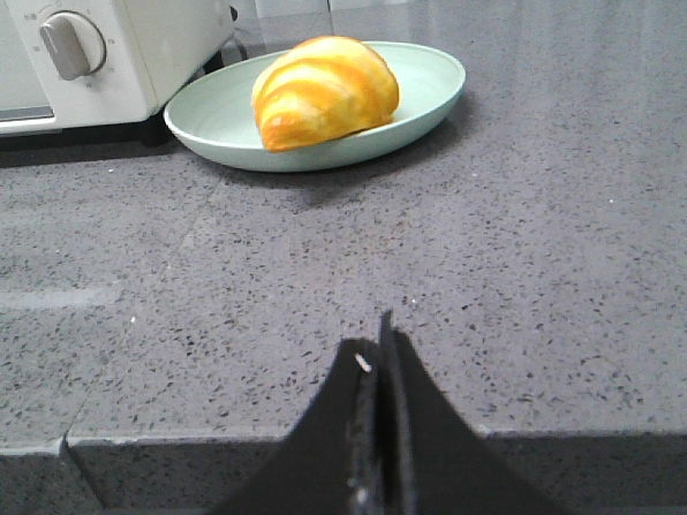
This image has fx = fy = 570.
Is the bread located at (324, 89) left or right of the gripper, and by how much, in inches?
1.0 inches to the left.
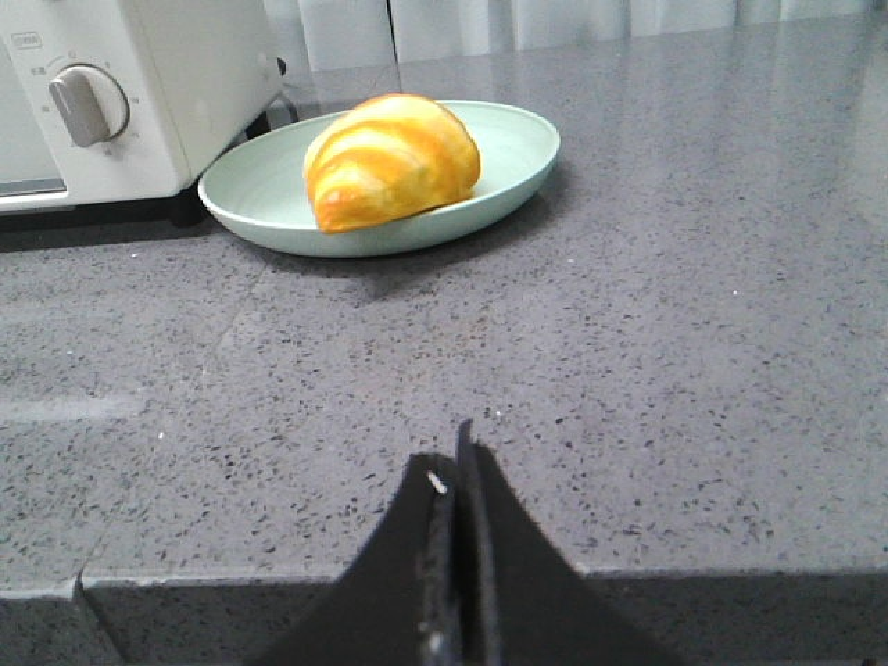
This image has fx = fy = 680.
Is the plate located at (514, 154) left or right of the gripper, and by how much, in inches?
1.5 inches to the right.
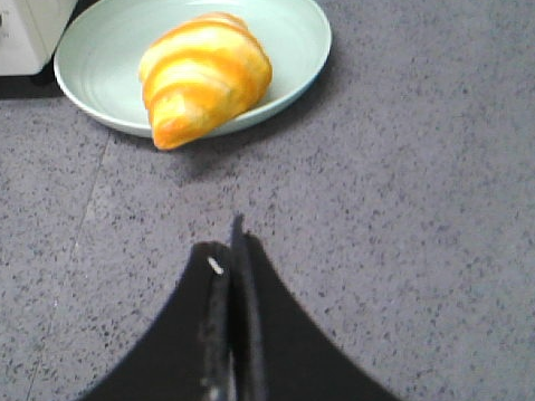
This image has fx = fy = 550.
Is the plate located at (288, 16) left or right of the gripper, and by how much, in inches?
1.9 inches to the right.
